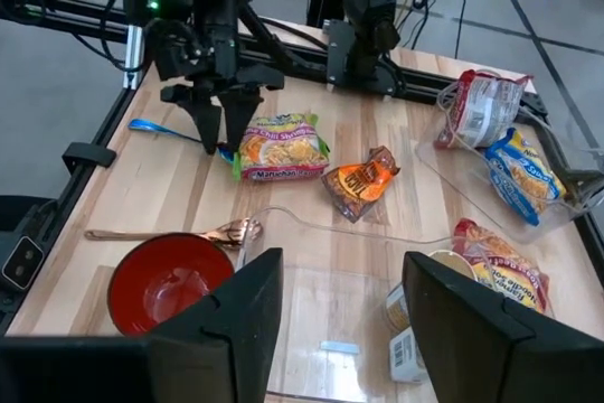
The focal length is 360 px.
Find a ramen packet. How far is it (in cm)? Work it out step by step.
Location: (282, 147)
Edge pixels: (239, 146), (327, 146)
Span in the image = 327 − 239 = 88 px
Real span ≈ 12.5 cm
Depth = focal length × real span / span in the image = 360 × 12.5 / 88 = 51.1 cm
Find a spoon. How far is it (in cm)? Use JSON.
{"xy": [227, 235], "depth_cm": 43.8}
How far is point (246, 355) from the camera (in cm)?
6.7
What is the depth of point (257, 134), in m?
0.510
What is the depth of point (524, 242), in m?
0.542
